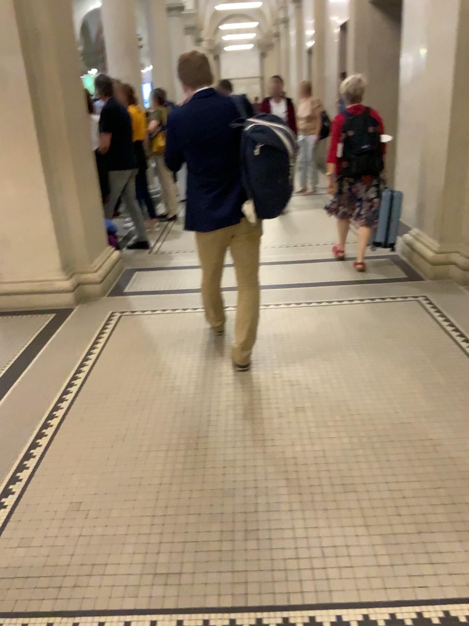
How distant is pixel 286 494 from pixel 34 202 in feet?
10.1

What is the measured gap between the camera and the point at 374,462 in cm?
220

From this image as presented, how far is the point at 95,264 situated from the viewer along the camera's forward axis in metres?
4.54

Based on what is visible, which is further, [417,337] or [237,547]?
[417,337]

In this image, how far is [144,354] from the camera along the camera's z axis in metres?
3.30

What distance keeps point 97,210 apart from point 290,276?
6.03 feet

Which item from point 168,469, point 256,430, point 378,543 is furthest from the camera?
point 256,430

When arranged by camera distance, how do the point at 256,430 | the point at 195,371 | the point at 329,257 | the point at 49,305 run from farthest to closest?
the point at 329,257, the point at 49,305, the point at 195,371, the point at 256,430

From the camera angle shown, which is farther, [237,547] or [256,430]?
[256,430]

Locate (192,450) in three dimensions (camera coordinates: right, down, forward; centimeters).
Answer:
(-19, 63, 236)

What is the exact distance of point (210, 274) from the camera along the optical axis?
311cm

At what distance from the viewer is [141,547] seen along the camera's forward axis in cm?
185

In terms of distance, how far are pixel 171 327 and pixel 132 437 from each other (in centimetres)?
132

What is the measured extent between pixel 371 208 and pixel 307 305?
1202 mm

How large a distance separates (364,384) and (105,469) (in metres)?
1.41

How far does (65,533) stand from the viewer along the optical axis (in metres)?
1.93

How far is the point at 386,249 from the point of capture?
15.7 ft

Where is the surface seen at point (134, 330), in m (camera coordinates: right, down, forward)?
(-0.72, 0.13, 3.69)

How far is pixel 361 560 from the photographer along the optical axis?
175cm

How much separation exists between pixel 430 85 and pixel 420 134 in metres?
0.40

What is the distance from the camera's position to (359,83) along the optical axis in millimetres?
4301

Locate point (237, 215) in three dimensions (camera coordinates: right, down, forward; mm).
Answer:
(8, -521, 2830)

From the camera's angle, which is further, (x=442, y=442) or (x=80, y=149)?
(x=80, y=149)
